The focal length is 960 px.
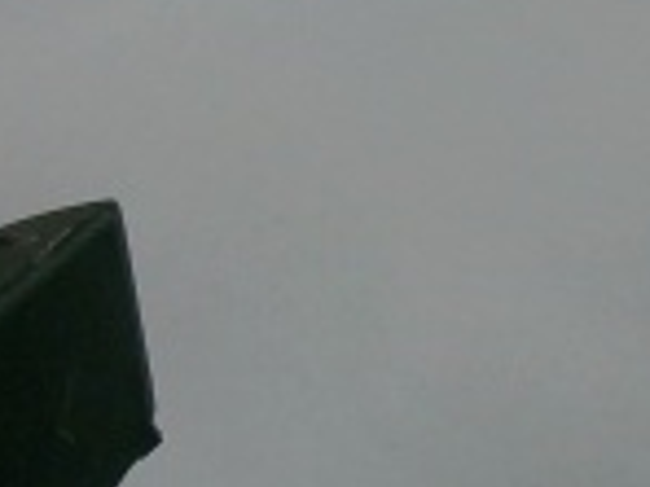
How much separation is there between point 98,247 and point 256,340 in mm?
124

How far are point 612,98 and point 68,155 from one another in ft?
0.50

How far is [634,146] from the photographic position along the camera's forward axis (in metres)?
0.22

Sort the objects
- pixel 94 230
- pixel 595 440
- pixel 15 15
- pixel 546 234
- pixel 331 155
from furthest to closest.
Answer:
pixel 15 15, pixel 331 155, pixel 546 234, pixel 595 440, pixel 94 230

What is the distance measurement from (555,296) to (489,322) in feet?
0.05

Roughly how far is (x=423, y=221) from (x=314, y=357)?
0.04m

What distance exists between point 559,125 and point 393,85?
0.177 feet

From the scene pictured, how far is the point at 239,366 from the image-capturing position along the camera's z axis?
20.7cm

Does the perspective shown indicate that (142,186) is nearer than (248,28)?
Yes

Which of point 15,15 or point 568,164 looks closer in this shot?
point 568,164

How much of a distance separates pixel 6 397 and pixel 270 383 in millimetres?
125

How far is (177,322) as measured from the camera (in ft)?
0.73

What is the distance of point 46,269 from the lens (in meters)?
0.08

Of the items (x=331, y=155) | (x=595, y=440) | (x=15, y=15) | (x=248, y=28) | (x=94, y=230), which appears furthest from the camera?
(x=15, y=15)

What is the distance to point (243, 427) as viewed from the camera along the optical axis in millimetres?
194

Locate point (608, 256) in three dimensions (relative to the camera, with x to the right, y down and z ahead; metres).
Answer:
(0.060, 0.003, 0.196)

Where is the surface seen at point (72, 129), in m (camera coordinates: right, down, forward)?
(-0.070, -0.033, 0.300)

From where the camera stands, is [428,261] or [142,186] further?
[142,186]

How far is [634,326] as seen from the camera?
0.589ft

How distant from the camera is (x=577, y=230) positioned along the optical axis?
0.671 feet

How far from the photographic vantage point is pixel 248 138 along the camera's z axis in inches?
10.64

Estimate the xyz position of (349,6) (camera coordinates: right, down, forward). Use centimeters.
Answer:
(0.9, -7.5, 31.0)

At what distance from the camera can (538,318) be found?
0.19 metres
